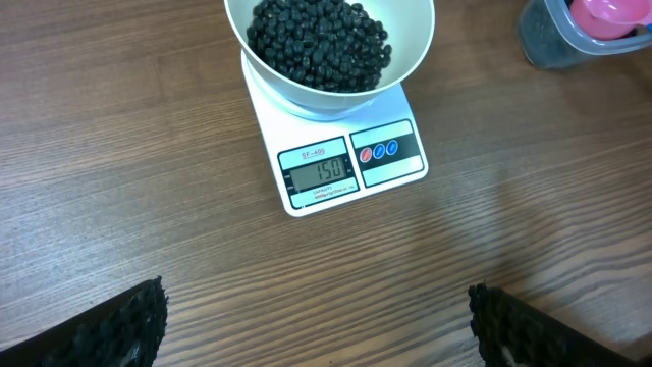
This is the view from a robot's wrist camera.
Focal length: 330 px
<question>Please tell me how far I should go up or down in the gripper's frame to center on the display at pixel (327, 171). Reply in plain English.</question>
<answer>It's 0.055 m down in the gripper's frame.</answer>
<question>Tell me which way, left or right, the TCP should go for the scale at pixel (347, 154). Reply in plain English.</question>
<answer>Confirmed: right.</answer>
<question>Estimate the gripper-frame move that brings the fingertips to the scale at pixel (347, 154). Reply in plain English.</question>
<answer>Move 0.020 m right, 0.042 m down and 0.228 m forward.</answer>
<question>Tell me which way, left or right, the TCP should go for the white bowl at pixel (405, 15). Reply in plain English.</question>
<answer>Confirmed: right.</answer>
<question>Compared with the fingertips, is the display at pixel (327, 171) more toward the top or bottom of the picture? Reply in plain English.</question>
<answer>The display at pixel (327, 171) is closer to the top edge than the fingertips.</answer>
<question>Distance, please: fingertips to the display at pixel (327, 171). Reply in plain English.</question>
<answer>It measures 0.224 m.</answer>
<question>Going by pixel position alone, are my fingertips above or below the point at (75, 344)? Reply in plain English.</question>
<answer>The fingertips appear above the point at (75, 344) in the picture.</answer>
